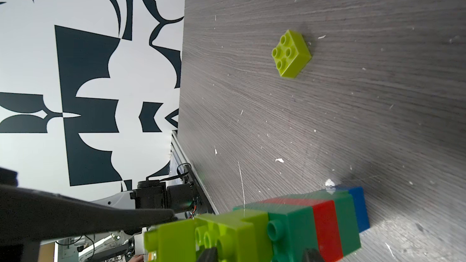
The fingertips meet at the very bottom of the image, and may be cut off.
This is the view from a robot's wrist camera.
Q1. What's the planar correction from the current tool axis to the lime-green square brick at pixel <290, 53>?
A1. right: 2.5 cm, up: 6.3 cm

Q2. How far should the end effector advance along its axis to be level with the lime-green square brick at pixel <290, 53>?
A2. approx. 16.2 cm

